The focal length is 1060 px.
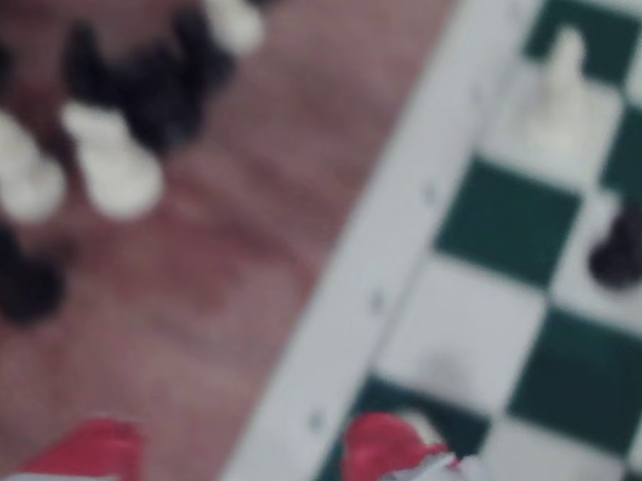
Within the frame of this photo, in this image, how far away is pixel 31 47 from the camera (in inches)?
12.94

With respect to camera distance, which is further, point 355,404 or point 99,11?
point 99,11

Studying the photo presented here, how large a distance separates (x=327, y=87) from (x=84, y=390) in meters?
0.114

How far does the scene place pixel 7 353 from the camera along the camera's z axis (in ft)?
0.926

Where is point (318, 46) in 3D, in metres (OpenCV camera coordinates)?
(0.000, -0.060, 0.318)

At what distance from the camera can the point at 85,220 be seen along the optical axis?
29.9 centimetres

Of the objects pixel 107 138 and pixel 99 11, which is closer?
pixel 107 138

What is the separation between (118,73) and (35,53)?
0.062 metres

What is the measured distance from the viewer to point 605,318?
0.891 ft

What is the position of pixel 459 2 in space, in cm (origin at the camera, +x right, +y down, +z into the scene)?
(4.4, -7.5, 32.0)

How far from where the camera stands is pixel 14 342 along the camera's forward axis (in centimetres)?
28.4

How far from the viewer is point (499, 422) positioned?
0.860 feet

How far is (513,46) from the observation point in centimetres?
31.1

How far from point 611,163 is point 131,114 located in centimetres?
13.8

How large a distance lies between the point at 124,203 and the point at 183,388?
58 millimetres

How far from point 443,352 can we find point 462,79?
8.6cm

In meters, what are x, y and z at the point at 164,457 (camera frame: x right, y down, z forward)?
(-0.040, 0.057, 0.266)

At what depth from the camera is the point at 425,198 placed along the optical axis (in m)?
0.292

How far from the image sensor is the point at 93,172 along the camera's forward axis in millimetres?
287

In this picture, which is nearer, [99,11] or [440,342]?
[440,342]

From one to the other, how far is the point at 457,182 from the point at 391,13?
0.063 m
